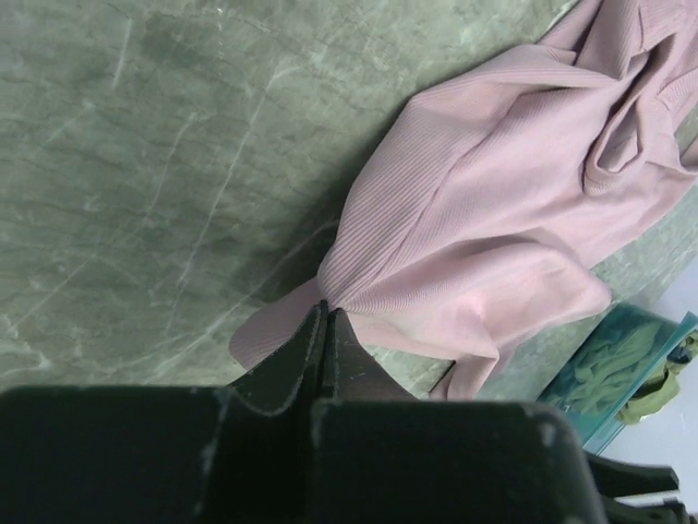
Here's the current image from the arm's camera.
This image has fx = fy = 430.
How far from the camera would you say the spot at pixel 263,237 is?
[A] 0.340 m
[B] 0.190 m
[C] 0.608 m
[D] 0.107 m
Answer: B
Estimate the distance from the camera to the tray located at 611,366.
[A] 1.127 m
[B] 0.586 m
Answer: B
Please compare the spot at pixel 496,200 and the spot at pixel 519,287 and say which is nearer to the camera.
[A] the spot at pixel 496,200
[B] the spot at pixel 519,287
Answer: A
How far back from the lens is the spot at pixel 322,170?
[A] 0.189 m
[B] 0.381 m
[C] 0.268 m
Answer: A
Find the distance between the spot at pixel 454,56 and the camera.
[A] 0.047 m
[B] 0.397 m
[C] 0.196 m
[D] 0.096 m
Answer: C
